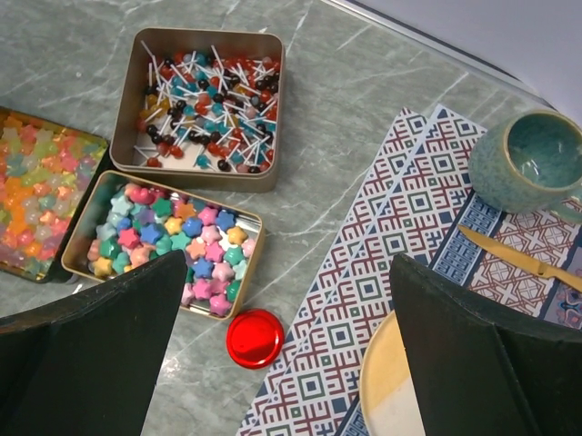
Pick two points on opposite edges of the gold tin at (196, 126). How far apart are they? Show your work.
Real span ≈ 19.6 cm
Endpoints: (192, 187), (203, 30)
Span in the image = √((203 - 192)² + (187 - 30)²) = 157 px
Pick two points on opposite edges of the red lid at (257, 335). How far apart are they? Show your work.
Real span ≈ 6.4 cm
Endpoints: (233, 359), (276, 317)
Span in the image = √((276 - 233)² + (359 - 317)²) = 60 px
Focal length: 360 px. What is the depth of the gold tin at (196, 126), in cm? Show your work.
Distance = focal length × real span / span in the image = 360 × 19.6 / 157 = 44.9 cm
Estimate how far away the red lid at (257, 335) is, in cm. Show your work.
Distance = focal length × real span / span in the image = 360 × 6.4 / 60 = 38.4 cm
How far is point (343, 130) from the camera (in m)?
0.461
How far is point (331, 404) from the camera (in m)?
0.383
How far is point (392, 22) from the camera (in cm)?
50.7
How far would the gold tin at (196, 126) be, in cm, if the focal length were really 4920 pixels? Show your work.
Distance = focal length × real span / span in the image = 4920 × 19.6 / 157 = 614.2 cm
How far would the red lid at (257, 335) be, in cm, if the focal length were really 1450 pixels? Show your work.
Distance = focal length × real span / span in the image = 1450 × 6.4 / 60 = 154.7 cm
